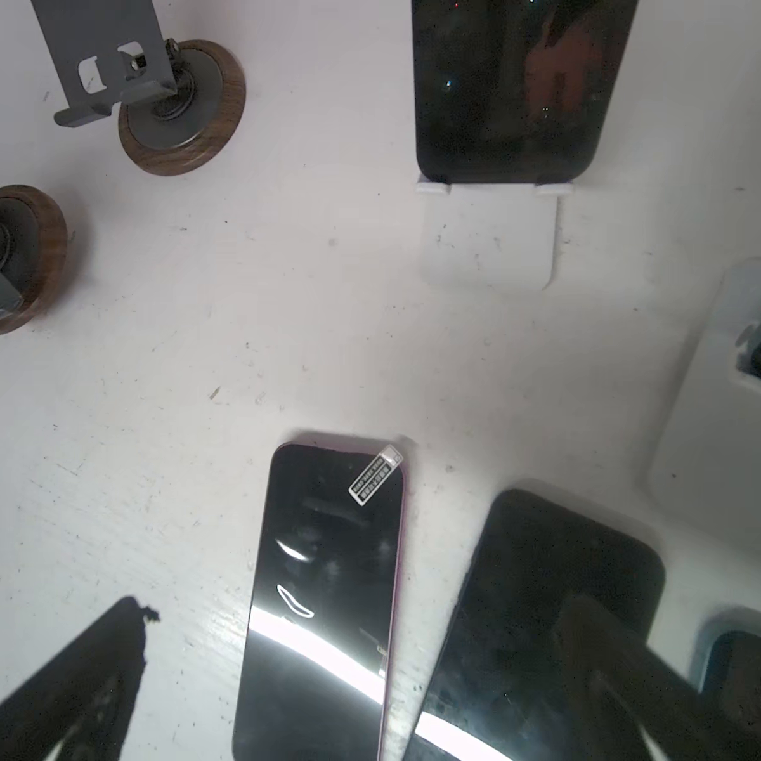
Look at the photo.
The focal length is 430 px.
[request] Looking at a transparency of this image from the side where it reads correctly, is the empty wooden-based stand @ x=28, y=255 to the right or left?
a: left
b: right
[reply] a
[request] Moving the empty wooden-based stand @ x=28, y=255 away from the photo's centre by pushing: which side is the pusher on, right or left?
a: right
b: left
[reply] a
